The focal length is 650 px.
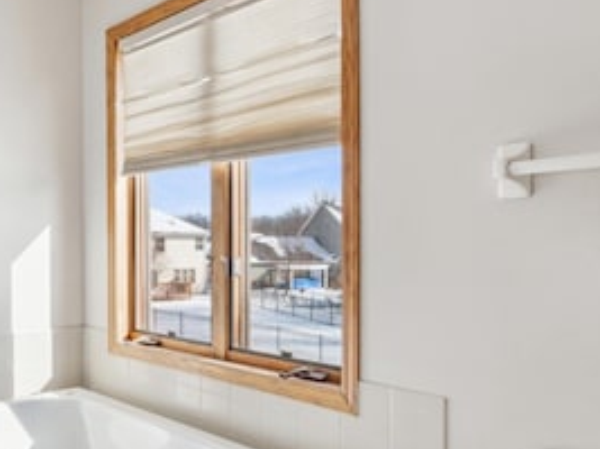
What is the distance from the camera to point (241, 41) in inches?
89.1

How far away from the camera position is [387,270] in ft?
6.11

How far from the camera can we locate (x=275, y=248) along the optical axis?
2.33m

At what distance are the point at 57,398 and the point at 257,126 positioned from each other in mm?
1352

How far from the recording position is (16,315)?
2.61m

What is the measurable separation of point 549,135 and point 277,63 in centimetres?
88

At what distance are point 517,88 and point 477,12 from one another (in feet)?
0.74

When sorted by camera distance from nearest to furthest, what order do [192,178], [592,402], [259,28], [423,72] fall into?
[592,402] < [423,72] < [259,28] < [192,178]

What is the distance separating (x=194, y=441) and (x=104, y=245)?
42.0 inches

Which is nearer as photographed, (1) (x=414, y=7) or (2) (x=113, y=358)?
(1) (x=414, y=7)

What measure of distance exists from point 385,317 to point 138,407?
4.05 feet

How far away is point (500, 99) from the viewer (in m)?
1.69

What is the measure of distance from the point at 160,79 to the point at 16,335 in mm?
1238

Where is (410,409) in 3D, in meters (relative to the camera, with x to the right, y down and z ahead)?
(0.28, 0.50, 1.80)

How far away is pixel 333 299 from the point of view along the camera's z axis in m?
2.12

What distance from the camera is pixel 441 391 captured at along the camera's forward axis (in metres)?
1.75

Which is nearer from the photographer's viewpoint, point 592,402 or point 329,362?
point 592,402

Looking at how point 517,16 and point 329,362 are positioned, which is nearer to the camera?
point 517,16

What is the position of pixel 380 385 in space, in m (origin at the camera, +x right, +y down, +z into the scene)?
(0.21, 0.45, 1.86)

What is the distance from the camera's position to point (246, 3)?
2.24 meters

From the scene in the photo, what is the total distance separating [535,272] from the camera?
162 cm

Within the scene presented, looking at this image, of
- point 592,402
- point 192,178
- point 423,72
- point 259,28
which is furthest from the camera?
point 192,178

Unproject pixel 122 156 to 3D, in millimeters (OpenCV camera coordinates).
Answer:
(-775, -295, 2736)
